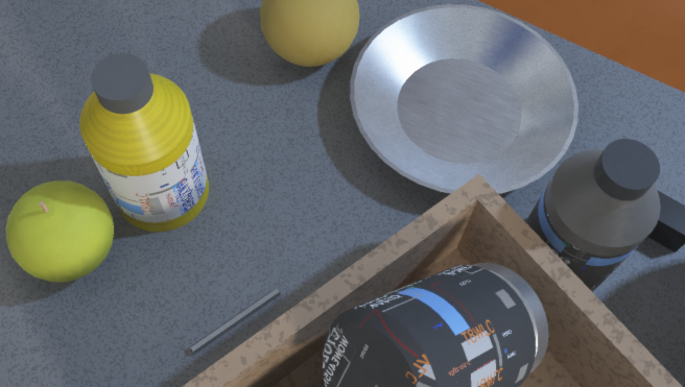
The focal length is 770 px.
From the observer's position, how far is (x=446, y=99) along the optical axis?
21.90 inches

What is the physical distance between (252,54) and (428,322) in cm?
29.2

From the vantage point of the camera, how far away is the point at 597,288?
1.638 feet

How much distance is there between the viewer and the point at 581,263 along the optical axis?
1.451 ft

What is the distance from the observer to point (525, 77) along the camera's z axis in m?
0.561

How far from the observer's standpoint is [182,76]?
56.2 centimetres

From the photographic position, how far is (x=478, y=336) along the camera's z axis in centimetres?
36.7

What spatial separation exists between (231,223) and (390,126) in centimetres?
12.9

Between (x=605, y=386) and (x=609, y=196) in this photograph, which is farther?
(x=605, y=386)

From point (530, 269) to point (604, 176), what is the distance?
2.75 inches

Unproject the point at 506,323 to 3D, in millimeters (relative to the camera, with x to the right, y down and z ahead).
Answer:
(82, 65, 383)

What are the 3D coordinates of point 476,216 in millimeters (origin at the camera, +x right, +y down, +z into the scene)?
(79, 13, 454)

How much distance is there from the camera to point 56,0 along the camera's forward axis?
1.932 feet

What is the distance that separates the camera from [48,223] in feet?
1.457

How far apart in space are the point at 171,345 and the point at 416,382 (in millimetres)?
191
